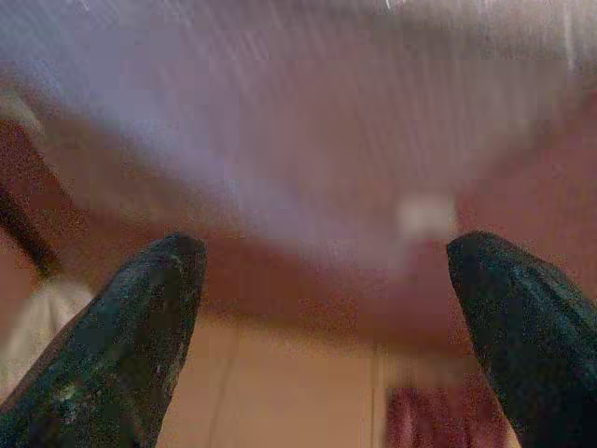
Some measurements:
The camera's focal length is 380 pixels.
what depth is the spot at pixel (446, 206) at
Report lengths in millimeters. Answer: 306 mm.
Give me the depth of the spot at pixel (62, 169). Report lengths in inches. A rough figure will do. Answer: 17 in.
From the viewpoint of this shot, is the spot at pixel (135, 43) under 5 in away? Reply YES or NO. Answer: NO.
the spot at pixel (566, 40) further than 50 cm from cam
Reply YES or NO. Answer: NO.
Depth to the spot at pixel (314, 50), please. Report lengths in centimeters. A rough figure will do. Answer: 22 cm.
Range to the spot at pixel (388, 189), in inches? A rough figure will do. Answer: 12 in.
